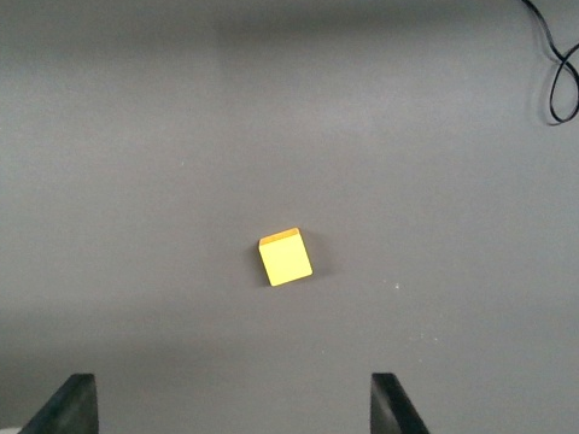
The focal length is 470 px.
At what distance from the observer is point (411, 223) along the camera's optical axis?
59.5 centimetres

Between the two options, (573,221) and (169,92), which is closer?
(169,92)

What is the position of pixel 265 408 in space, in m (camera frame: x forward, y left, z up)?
(0.615, 0.032, -0.255)

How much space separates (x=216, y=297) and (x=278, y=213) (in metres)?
0.133

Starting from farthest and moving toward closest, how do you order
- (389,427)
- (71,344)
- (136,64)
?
(71,344) > (136,64) > (389,427)

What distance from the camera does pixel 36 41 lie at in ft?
1.787

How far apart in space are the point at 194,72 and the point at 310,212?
221mm

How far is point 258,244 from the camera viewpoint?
1.930 feet

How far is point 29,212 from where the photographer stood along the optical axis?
56.8 cm

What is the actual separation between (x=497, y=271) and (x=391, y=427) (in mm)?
537

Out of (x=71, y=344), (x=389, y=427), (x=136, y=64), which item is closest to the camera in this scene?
(x=389, y=427)

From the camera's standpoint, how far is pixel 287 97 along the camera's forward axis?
569mm

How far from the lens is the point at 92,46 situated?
54.9 cm

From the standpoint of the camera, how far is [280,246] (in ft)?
1.772

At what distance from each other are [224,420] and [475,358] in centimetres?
34.0

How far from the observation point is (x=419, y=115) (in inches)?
22.83

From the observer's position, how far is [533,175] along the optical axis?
59.6 centimetres

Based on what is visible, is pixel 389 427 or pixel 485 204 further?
pixel 485 204

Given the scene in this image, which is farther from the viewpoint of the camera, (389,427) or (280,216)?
(280,216)

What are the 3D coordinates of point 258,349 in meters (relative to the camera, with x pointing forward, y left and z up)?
(0.605, 0.041, -0.172)

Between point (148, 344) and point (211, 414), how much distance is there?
0.127 metres

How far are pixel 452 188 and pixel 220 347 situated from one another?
35.7 centimetres

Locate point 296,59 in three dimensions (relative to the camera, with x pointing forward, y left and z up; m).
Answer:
(0.564, -0.007, 0.189)
